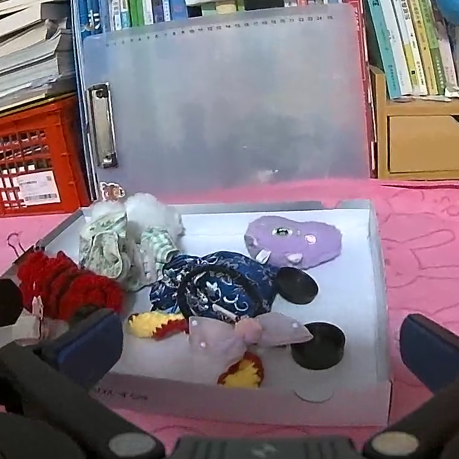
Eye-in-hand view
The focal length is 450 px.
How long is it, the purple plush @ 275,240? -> 7.8 centimetres
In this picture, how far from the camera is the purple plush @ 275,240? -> 34.9 centimetres
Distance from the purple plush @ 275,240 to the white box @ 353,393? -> 16.4 centimetres
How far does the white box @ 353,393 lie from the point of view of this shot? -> 20.1 centimetres
